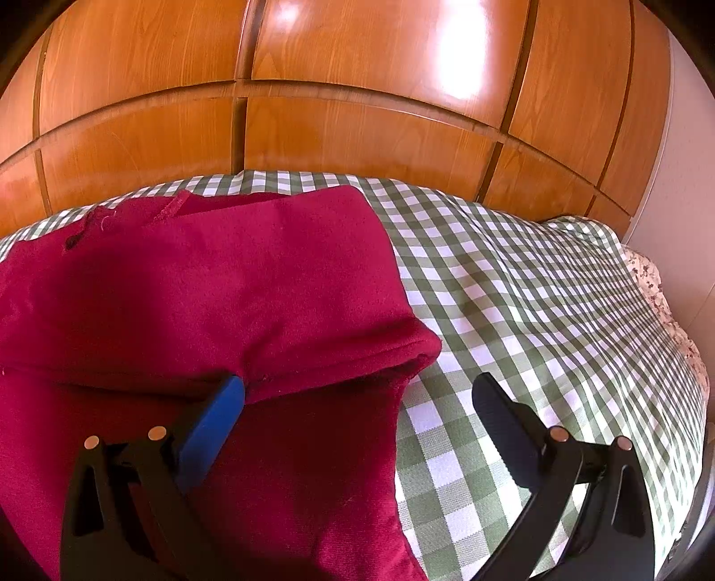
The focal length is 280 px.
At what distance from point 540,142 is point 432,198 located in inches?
11.49

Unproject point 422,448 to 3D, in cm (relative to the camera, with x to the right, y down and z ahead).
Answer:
(3.0, 6.9, 11.1)

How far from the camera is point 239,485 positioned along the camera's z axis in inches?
3.32

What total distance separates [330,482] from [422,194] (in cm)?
30.5

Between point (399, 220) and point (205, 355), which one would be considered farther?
point (399, 220)

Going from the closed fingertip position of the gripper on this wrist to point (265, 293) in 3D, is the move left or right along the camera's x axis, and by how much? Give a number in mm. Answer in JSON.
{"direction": "left", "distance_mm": 49}

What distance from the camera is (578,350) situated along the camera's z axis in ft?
0.602

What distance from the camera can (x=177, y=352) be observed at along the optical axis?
0.362ft

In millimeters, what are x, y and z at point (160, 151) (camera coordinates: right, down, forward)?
(-257, -192, 254)

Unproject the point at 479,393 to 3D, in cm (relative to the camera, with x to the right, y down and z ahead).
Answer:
(5.0, 3.9, 9.9)

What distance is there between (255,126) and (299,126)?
5.5 centimetres

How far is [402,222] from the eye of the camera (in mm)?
263

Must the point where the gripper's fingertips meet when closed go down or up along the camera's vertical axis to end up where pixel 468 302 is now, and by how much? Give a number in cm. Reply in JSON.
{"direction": "up", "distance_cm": 3.3}

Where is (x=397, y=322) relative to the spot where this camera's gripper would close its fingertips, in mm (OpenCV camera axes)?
(20, -24, 12)

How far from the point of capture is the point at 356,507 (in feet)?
0.277

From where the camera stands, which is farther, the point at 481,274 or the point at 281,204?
the point at 481,274

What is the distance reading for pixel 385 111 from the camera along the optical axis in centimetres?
29.8

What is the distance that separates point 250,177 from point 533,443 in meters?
0.325

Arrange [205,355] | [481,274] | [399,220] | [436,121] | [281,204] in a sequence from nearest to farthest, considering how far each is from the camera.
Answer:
[205,355] → [281,204] → [481,274] → [399,220] → [436,121]

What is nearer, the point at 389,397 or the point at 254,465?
the point at 254,465

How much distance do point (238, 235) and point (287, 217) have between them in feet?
0.113

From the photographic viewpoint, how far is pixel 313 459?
98 millimetres

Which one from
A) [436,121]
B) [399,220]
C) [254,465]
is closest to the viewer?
[254,465]

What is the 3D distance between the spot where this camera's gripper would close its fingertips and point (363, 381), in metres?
0.005

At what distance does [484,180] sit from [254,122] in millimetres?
365

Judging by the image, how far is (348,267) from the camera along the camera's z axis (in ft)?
0.512

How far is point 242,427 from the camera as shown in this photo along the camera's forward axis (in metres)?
0.103
